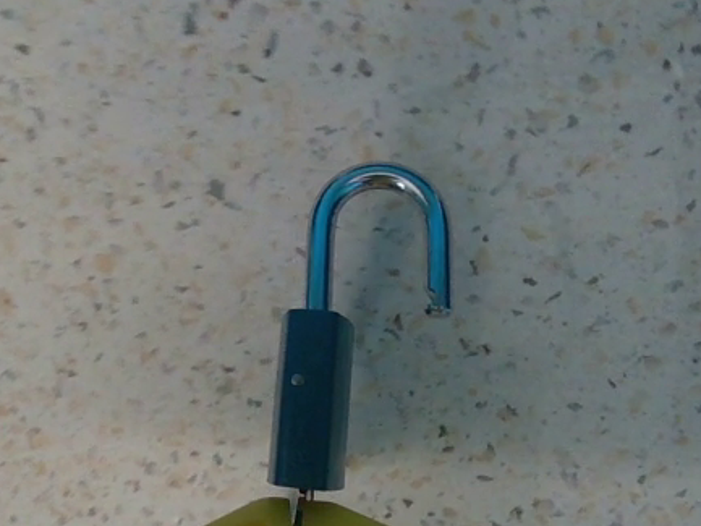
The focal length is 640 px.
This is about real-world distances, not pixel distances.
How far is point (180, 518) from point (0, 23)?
106 mm

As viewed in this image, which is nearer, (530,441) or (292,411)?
(292,411)

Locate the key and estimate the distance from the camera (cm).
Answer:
(300,520), 8.2 cm

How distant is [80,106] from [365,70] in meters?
0.056

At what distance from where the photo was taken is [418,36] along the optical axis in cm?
11.6

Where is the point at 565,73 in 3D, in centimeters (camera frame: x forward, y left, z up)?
(11.4, -3.7, 3.2)

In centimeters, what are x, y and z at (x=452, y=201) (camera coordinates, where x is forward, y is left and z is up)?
(11.7, -1.8, 1.1)

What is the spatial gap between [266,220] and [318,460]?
0.170 ft

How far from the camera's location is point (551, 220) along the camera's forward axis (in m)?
0.116

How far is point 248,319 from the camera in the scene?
12.1 cm

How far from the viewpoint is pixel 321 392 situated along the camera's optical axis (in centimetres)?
8.5

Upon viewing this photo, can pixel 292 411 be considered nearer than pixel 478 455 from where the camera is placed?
Yes

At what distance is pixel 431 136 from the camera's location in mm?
117

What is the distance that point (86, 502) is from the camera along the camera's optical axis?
125mm

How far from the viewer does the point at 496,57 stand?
11.5cm

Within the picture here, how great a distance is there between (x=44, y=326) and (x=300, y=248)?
5.6cm

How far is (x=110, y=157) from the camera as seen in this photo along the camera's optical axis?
0.121m

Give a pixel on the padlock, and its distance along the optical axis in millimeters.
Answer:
(313, 419), 84 millimeters

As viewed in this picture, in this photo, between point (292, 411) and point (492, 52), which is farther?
point (492, 52)
